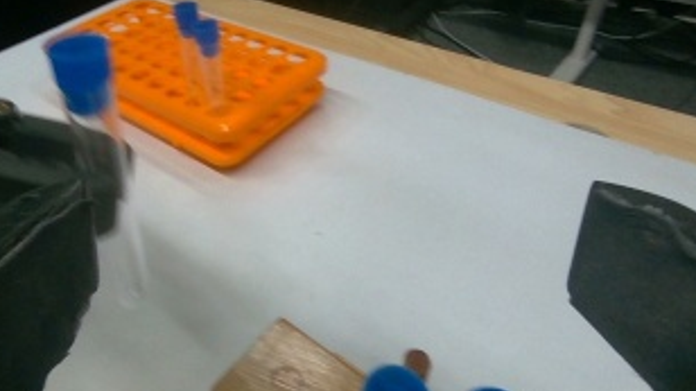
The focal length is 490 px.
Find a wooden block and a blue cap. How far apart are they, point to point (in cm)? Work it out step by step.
Wooden block: pixel (290, 383), depth ≈ 15.6 cm
Blue cap: pixel (77, 53), depth ≈ 12.9 cm
Gap across the image ≈ 11.4 cm
Depth gap = 15.6 − 12.9 = 2.7 cm
Distance = √(gap across the image² + depth gap²) = √(11.4² + 2.7²) = 11.7 cm
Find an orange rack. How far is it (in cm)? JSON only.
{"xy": [274, 68], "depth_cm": 38.6}
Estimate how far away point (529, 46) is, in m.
1.726
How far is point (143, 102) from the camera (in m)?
0.376
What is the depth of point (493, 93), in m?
0.452
